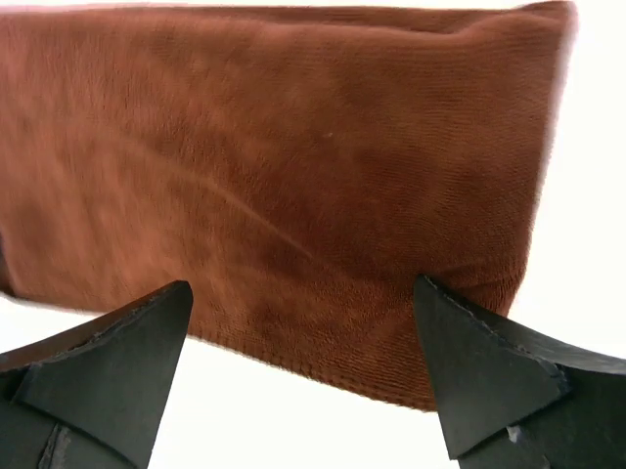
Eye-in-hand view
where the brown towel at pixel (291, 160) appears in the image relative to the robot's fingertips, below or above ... above
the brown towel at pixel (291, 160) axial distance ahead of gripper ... 2.6 cm
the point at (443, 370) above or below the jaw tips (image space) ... below
